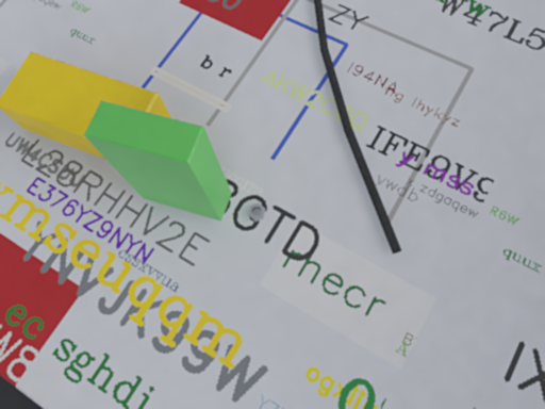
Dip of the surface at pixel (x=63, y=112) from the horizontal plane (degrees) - 0 degrees
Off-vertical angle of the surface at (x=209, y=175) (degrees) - 0 degrees
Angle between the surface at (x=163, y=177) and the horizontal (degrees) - 90 degrees
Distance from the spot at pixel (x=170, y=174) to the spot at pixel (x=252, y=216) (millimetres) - 71 millimetres
